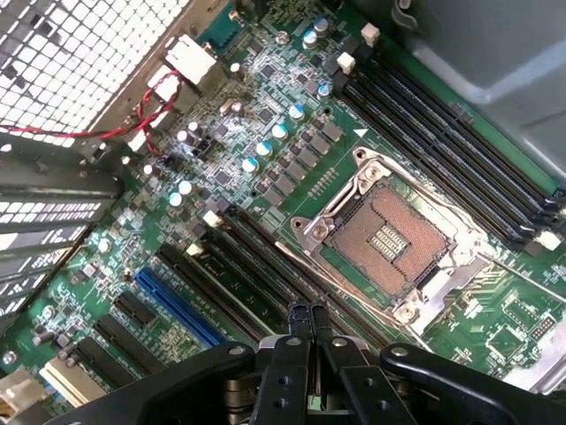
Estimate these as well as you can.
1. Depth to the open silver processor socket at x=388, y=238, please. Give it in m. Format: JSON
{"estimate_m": 0.206}
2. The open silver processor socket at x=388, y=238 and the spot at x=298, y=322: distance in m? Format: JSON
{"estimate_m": 0.094}
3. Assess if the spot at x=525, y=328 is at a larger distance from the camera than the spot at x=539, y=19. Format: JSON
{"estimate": true}
